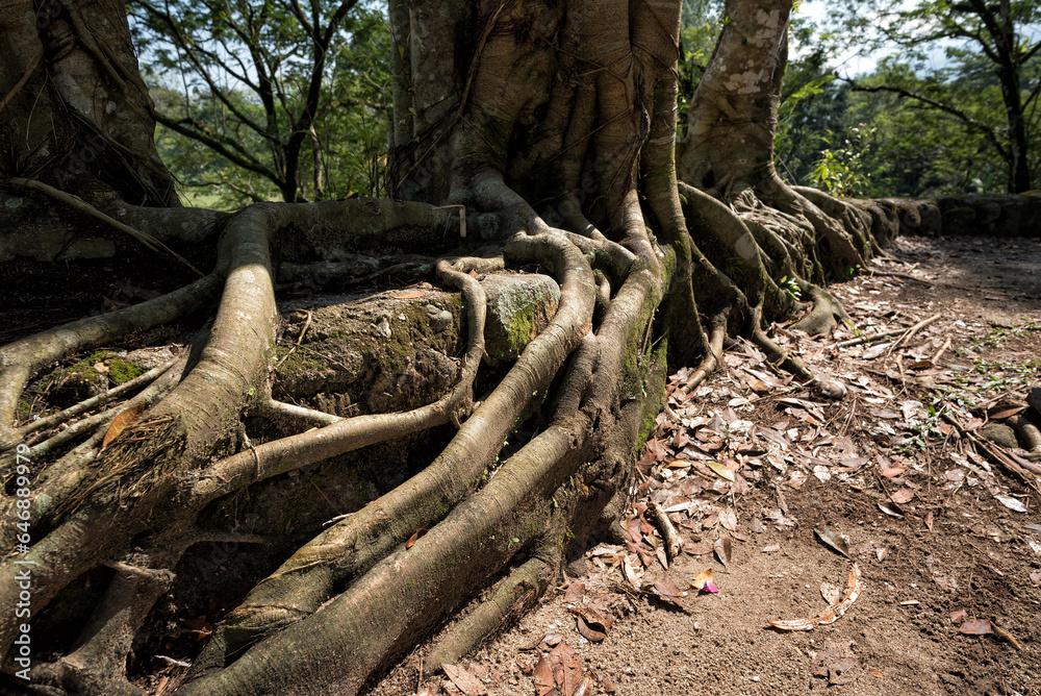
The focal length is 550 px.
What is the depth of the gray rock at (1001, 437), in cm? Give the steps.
Opposite edges: (982, 426), (1019, 445)
True size ≈ 26.5 cm
Apparent size = sqrt((1019 - 982)^2 + (445 - 426)^2) = 42 px
Distance from the camera = focal length * true size / apparent size = 550 * 26.5 / 42 = 347.0 cm
